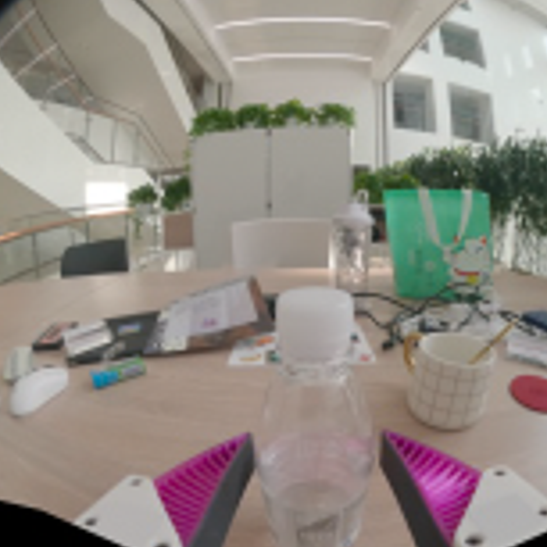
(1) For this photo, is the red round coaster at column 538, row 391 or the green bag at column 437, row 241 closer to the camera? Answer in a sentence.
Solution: Of the red round coaster at column 538, row 391 and the green bag at column 437, row 241, the shallower in depth is the red round coaster.
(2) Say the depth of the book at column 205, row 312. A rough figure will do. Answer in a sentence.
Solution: The book at column 205, row 312 has a depth from the camera of 56 centimetres.
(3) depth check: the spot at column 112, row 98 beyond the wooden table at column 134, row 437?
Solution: yes
